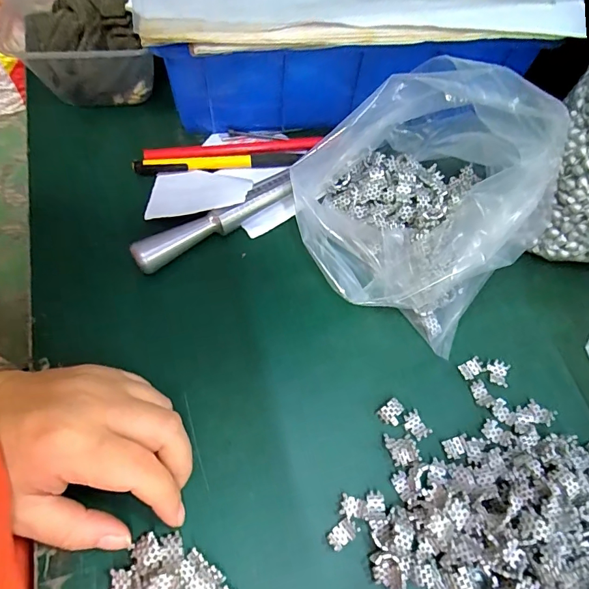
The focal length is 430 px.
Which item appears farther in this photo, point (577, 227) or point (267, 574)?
point (577, 227)

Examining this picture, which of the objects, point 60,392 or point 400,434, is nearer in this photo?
point 60,392

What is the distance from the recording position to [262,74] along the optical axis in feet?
1.098

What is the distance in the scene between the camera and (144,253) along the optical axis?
11.12 inches

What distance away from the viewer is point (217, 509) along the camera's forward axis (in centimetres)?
24.2

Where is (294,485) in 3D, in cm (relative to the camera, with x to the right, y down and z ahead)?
(0.0, 11.0, 25.1)

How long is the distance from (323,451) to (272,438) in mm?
32

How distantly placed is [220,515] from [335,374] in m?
0.106

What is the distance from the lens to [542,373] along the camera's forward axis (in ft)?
0.938

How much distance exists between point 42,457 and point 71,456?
13mm

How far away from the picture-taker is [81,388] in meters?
0.221

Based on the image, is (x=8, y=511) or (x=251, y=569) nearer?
(x=8, y=511)

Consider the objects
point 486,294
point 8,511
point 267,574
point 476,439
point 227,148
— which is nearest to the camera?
point 8,511

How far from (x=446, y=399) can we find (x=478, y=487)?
0.052 metres

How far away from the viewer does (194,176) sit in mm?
330

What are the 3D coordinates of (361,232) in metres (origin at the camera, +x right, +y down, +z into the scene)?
(0.045, -0.042, 0.293)

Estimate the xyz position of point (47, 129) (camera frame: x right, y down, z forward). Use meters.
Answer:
(-0.200, -0.134, 0.350)

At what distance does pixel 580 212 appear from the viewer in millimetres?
278

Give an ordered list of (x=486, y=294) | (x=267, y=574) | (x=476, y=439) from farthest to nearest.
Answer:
(x=486, y=294) → (x=476, y=439) → (x=267, y=574)

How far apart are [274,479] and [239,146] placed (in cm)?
24.2

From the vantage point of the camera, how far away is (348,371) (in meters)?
0.278

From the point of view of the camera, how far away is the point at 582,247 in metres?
0.291

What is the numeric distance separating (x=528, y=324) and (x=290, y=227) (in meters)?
0.181
